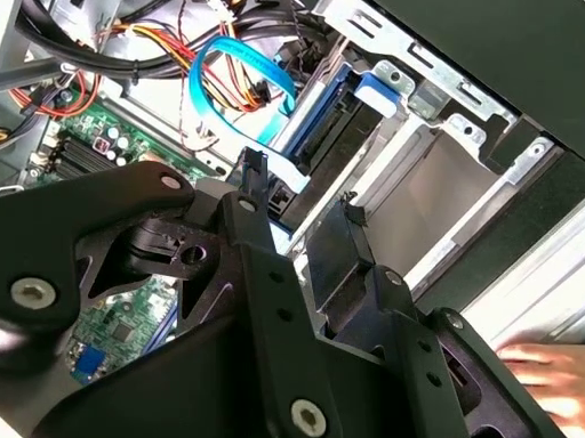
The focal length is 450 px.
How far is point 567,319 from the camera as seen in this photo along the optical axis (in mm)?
402

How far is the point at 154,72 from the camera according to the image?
27.7cm

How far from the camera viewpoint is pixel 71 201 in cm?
8.4

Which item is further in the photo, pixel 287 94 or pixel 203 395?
pixel 287 94

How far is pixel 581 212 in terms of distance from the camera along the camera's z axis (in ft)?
1.181

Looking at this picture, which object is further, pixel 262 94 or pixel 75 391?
pixel 262 94

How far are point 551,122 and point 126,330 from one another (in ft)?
1.255

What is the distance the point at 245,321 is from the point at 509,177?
13.9 centimetres

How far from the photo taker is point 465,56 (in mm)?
157

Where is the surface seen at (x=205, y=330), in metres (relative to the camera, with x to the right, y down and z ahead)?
(-0.015, 0.020, 0.078)

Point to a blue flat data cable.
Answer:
(199,87)

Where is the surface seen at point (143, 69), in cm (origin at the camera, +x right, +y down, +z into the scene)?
(-9.2, -9.3, 27.6)

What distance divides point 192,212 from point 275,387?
5.6 cm

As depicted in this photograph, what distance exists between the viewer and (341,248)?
0.453 feet

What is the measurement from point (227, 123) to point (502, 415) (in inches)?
5.11

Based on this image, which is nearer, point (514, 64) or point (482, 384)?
point (482, 384)

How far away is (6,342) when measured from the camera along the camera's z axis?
5.9cm

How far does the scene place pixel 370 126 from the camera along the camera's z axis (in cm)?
18.8
